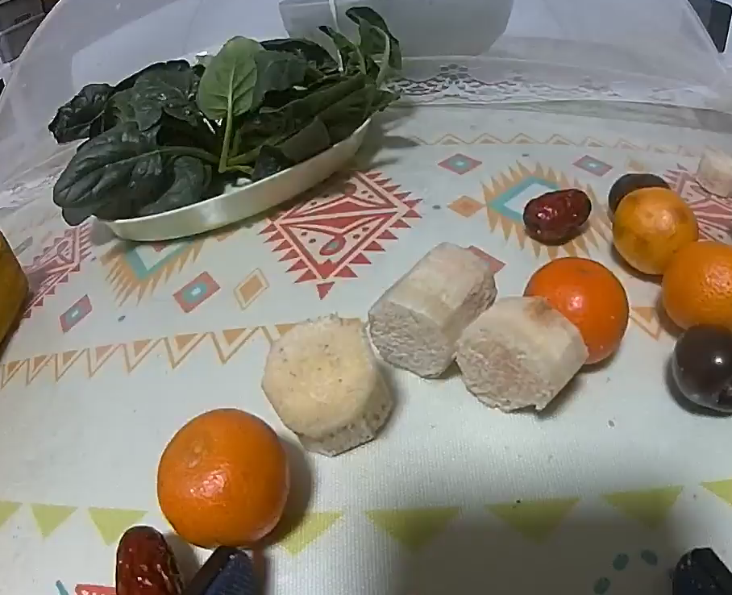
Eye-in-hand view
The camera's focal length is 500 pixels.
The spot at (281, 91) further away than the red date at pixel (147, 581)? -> yep
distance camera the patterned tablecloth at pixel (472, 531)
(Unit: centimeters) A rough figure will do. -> 11
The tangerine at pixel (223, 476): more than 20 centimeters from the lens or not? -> nope
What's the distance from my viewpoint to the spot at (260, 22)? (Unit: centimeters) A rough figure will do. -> 44
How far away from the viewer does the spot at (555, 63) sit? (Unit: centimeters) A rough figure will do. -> 30
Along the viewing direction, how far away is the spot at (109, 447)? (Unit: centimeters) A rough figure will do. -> 15
